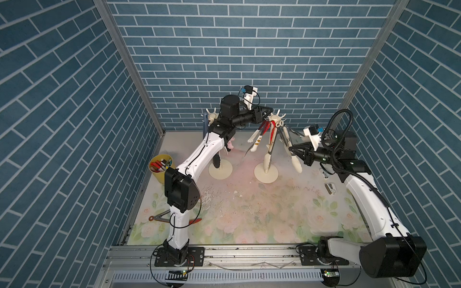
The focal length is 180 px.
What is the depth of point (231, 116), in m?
0.633
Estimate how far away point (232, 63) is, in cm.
91.0
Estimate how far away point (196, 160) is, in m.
0.540
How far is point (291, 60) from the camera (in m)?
0.898
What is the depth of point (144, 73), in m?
0.946
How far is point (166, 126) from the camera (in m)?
1.243
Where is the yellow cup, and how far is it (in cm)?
(158, 157), 91.0 cm
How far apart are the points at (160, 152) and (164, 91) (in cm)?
36.9
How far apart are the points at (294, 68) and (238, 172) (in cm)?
64.0
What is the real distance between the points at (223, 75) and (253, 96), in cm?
36.2
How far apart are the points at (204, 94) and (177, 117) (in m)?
0.262
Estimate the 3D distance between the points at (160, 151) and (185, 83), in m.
0.453
